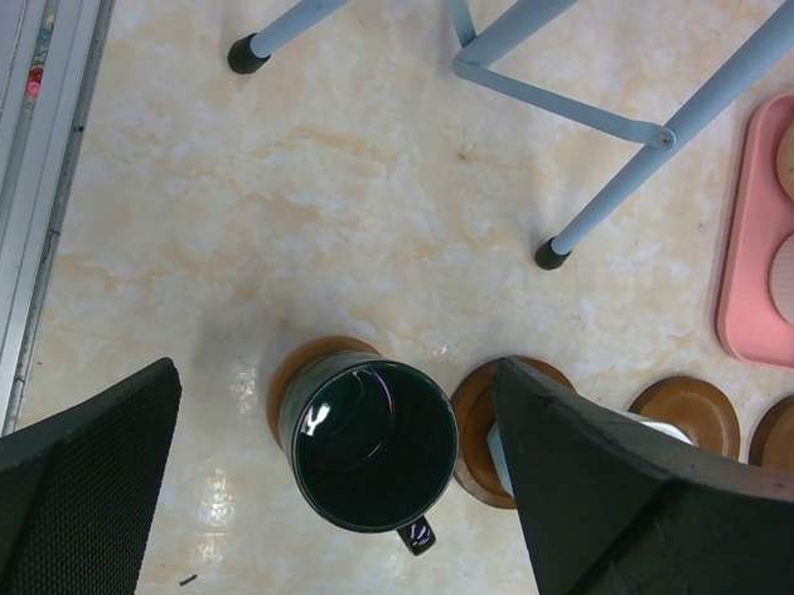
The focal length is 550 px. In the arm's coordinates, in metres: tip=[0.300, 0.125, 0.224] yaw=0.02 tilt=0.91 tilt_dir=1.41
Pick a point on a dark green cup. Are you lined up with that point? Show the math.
Dark green cup: at (364, 415)
Going straight down, the gripper lands at: (261, 338)
Offset right in the image ≈ 0.066 m
Offset up in the image ≈ -0.050 m
Image right, in the arm's axes = (cos(yaw), sin(yaw)) = (cos(0.02), sin(0.02)) = (1.000, 0.020)
Image up, in the arm's axes = (-sin(yaw), cos(yaw)) = (-0.020, 1.000)
Move = offset right × image right + offset up × image up = 0.066 × (1.000, 0.020) + (-0.050) × (-0.020, 1.000) = (0.067, -0.049) m
New position = tip + move = (0.300, 0.125) + (0.067, -0.049) = (0.367, 0.076) m
Length of the move = √(0.067² + (-0.049)²) = 0.083 m
Lined up (within 0.02 m)? 0.083 ≥ 0.02, so no
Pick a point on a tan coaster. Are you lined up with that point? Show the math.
Tan coaster: at (473, 397)
Going straight down, the gripper lands at: (261, 338)
Offset right in the image ≈ 0.145 m
Offset up in the image ≈ -0.041 m
Image right, in the arm's axes = (cos(yaw), sin(yaw)) = (cos(0.02), sin(0.02)) = (1.000, 0.020)
Image up, in the arm's axes = (-sin(yaw), cos(yaw)) = (-0.020, 1.000)
Move = offset right × image right + offset up × image up = 0.145 × (1.000, 0.020) + (-0.041) × (-0.020, 1.000) = (0.146, -0.038) m
New position = tip + move = (0.300, 0.125) + (0.146, -0.038) = (0.446, 0.087) m
Length of the move = √(0.146² + (-0.038)²) = 0.151 m
Lined up (within 0.02 m)? 0.151 ≥ 0.02, so no
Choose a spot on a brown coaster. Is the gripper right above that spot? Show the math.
Brown coaster: at (681, 402)
Going straight down, the gripper lands at: (261, 338)
Offset right in the image ≈ 0.326 m
Offset up in the image ≈ -0.052 m
Image right, in the arm's axes = (cos(yaw), sin(yaw)) = (cos(0.02), sin(0.02)) = (1.000, 0.020)
Image up, in the arm's axes = (-sin(yaw), cos(yaw)) = (-0.020, 1.000)
Move = offset right × image right + offset up × image up = 0.326 × (1.000, 0.020) + (-0.052) × (-0.020, 1.000) = (0.327, -0.045) m
New position = tip + move = (0.300, 0.125) + (0.327, -0.045) = (0.627, 0.080) m
Length of the move = √(0.327² + (-0.045)²) = 0.330 m
Lined up (within 0.02 m)? 0.330 ≥ 0.02, so no
